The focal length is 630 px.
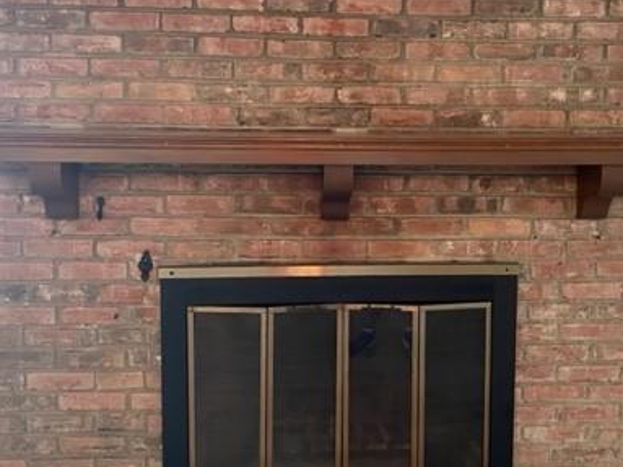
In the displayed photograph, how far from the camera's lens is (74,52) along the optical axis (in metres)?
1.89

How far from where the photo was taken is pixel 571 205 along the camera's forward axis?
200cm

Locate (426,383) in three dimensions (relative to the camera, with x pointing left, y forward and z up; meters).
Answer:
(-0.37, 2.04, -0.48)

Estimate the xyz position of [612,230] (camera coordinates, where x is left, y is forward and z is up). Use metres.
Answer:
(-0.97, 2.01, 0.01)

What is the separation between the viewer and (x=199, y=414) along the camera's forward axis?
79.6 inches

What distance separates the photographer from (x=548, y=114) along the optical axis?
1.94 meters

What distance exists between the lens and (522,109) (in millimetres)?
1935

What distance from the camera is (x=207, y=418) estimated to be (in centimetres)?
202

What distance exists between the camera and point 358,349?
2.02 metres

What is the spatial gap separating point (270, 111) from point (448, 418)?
1.13 meters

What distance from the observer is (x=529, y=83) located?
193cm

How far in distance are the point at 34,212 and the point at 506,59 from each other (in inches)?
59.5

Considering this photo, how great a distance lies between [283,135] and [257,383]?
30.8 inches

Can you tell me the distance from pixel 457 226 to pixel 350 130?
1.50 ft

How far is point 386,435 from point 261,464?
41 centimetres

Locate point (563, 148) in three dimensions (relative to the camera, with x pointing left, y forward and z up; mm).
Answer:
(-736, 1813, 247)

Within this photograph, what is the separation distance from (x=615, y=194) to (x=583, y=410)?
0.72 m

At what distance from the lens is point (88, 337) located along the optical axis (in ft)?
6.56
